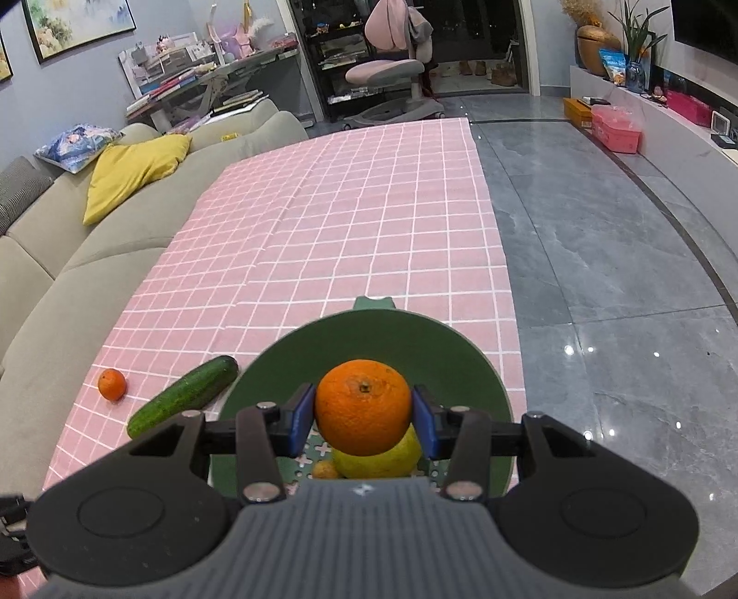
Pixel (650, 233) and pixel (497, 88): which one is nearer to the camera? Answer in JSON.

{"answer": "pixel (650, 233)"}

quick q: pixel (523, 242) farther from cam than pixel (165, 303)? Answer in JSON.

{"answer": true}

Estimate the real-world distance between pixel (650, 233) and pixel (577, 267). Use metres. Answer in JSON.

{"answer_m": 0.405}

